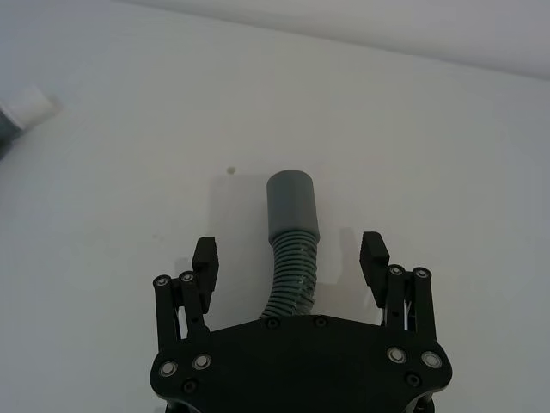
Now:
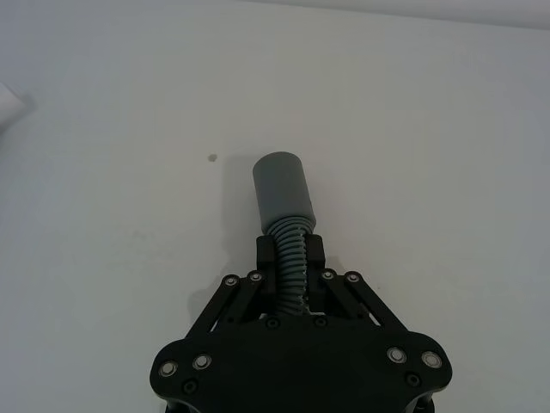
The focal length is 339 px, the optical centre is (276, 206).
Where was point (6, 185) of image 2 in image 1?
[30, 180]
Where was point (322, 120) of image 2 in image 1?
[332, 143]
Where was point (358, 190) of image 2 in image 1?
[363, 210]
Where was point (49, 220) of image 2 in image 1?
[69, 216]
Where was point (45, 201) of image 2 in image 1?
[67, 198]
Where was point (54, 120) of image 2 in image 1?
[79, 123]
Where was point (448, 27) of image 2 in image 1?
[449, 69]
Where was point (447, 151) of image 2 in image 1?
[445, 181]
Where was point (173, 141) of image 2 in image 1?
[191, 152]
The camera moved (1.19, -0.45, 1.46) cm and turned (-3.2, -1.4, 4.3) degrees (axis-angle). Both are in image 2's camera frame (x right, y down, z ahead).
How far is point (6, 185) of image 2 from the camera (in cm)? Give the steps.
Match in image 1: (30, 180)
Lens distortion: small
Corrected for the turn = (30, 180) rotated by (3.2, 1.4, -4.3) degrees = (39, 180)
Disparity in x = 39 - 6 = 33 px
Pixels from centre = 39 - 276 = -237 px
Depth = (focal length * move right - pixels from centre * move ahead) / disparity = (339 * 1.19 - (-237) * 1.46) / 33 = (403.41 - (-346.02)) / 33 = 749.43 / 33 = 22.7 cm
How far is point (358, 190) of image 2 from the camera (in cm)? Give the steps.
Match in image 1: (363, 210)
Lens distortion: small
Corrected for the turn = (363, 210) rotated by (3.2, 1.4, -4.3) degrees = (371, 184)
Disparity in x = 371 - 358 = 13 px
Pixels from centre = 371 - 276 = 95 px
Depth = (focal length * move right - pixels from centre * move ahead) / disparity = (339 * 1.19 - 95 * 1.46) / 13 = (403.41 - 138.7) / 13 = 264.71 / 13 = 20.4 cm
